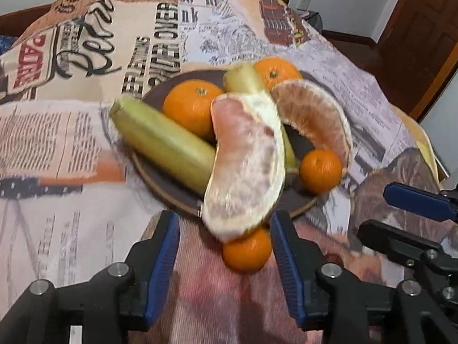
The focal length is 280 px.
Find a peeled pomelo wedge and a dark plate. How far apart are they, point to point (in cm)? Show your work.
Peeled pomelo wedge: pixel (247, 179), depth ≈ 18.2 cm
Dark plate: pixel (167, 190), depth ≈ 20.6 cm
Offset across the image ≈ 6.0 cm
Depth offset = 20.6 − 18.2 = 2.4 cm
Distance = √(offset across the image² + depth offset²) = √(6.0² + 2.4²) = 6.5 cm
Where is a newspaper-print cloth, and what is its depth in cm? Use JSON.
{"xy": [28, 187], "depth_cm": 17.9}
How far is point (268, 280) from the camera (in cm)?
18.2
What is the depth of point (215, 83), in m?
0.302
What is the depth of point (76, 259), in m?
0.157
